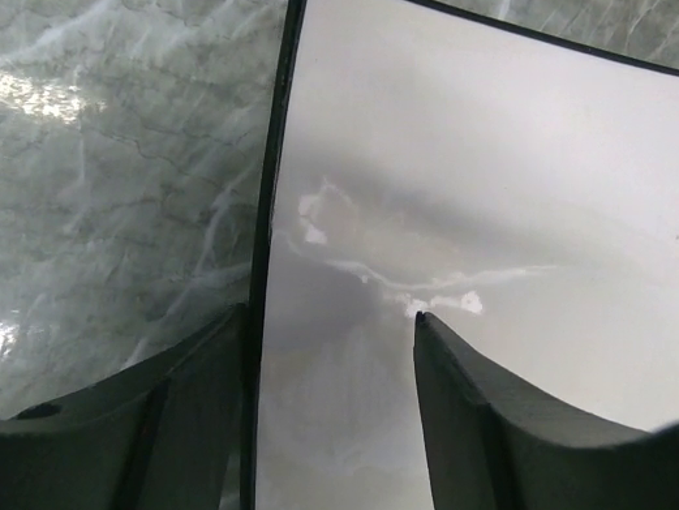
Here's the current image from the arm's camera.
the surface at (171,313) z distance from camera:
5.7in
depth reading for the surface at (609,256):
8.2in
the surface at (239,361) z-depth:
5.5in
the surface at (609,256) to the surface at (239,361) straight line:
6.2in
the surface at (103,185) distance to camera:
5.2in
